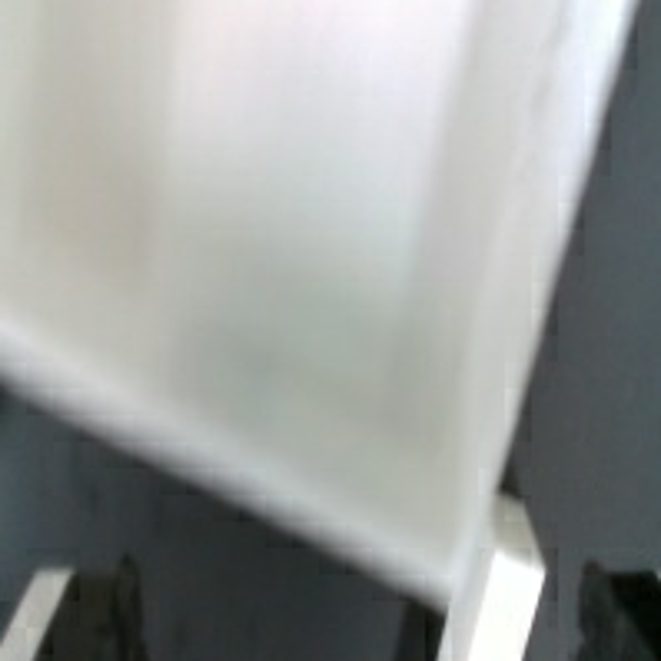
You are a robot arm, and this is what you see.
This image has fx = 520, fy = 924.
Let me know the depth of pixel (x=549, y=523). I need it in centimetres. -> 24
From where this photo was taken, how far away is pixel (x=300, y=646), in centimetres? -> 26
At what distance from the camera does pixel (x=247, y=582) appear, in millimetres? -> 253
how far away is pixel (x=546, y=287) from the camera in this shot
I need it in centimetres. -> 22
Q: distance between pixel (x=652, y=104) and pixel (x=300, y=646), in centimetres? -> 20
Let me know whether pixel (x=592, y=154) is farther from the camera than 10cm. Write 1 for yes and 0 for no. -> 1
